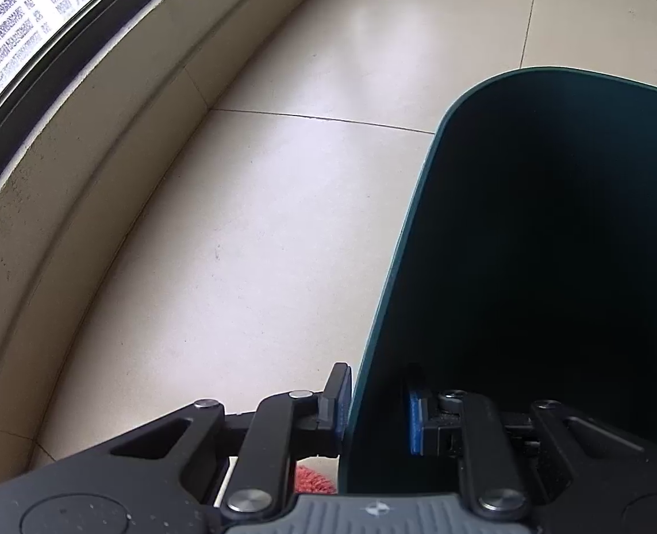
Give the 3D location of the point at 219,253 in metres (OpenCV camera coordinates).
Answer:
(-0.133, -0.017, 0.507)

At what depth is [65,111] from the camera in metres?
0.437

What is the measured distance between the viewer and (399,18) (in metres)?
0.647

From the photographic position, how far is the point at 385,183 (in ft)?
1.604

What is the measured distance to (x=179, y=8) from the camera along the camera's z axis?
530 millimetres

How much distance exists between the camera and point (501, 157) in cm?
18.5

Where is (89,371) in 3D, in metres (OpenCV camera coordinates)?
(-0.316, 0.134, 0.485)

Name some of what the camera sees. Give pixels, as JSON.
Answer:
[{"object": "dark teal trash bin", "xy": [610, 245]}, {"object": "window ledge", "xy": [92, 164]}]

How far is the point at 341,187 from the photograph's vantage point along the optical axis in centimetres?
50.3

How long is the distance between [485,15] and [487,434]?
0.744 m

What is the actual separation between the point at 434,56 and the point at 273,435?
0.632 m

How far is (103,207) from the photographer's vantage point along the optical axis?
1.736 ft

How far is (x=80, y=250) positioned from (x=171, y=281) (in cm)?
14.7

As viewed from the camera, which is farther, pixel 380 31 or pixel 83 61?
pixel 380 31

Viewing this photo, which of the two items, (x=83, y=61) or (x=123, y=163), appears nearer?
(x=83, y=61)

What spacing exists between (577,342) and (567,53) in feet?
1.566

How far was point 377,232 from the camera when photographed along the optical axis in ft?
1.519

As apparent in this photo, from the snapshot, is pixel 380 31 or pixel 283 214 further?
pixel 380 31
